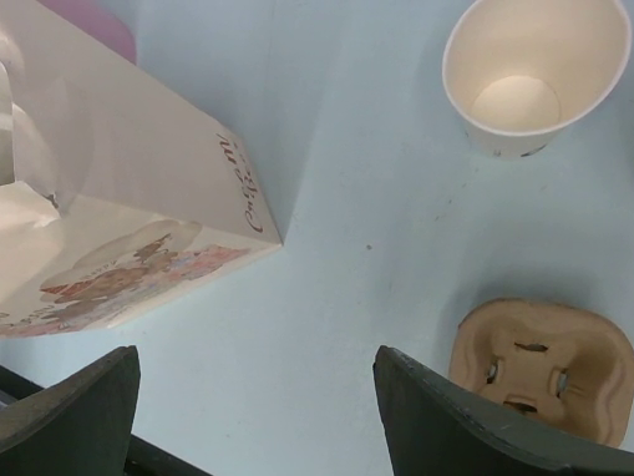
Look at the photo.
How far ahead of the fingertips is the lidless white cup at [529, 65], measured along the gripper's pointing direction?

25.8 cm

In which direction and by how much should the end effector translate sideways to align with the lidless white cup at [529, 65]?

right 18.9 cm

